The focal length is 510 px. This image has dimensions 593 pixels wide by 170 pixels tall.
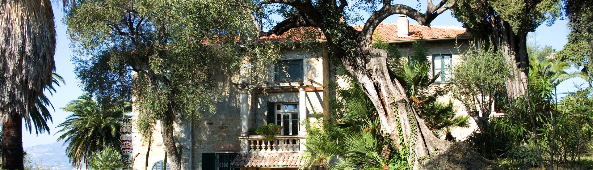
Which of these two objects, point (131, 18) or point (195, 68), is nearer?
point (195, 68)

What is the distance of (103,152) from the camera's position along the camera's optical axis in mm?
18328

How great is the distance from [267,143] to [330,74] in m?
3.85

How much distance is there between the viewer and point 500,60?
1345 centimetres

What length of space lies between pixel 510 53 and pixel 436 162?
20.5 feet

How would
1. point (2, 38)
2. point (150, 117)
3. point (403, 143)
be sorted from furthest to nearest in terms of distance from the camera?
point (150, 117) > point (2, 38) > point (403, 143)

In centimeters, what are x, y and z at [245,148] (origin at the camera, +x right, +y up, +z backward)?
(-205, -257, -2081)

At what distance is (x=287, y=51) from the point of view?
21203 millimetres

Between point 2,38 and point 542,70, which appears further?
point 542,70

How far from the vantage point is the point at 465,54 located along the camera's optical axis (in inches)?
548

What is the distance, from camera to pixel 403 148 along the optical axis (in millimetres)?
11273

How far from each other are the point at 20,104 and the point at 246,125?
9123mm

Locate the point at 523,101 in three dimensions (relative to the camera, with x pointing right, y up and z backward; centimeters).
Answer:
(480, -36, -1090)

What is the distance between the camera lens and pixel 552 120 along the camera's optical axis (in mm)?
10156

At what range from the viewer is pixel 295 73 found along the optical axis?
69.5 feet

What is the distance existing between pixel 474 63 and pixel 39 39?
11.6 m

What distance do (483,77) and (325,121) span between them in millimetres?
5842

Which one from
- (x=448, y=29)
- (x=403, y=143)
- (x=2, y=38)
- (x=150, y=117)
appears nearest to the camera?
(x=403, y=143)

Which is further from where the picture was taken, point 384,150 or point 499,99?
point 499,99

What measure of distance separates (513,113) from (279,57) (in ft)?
18.1

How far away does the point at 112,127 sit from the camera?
30.6m

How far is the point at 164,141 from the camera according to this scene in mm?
18484

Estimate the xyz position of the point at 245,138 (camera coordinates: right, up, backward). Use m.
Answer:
(-2.05, -2.14, -20.77)
